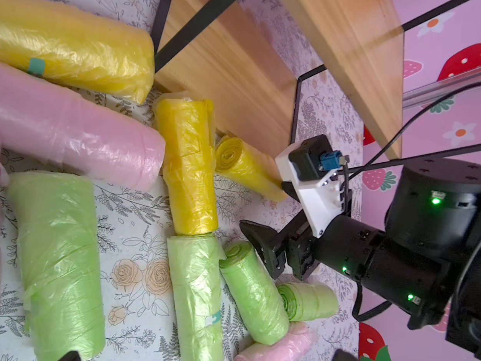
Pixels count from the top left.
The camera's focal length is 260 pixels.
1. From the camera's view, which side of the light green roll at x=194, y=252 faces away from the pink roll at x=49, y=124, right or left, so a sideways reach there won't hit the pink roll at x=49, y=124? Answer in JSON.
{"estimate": "right"}
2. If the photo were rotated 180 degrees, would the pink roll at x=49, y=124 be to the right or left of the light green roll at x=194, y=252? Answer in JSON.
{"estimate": "right"}
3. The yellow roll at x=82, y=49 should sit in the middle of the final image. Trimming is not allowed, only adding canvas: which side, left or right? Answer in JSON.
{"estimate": "left"}
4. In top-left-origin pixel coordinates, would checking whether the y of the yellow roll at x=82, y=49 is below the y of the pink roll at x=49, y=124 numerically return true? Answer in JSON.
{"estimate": "yes"}
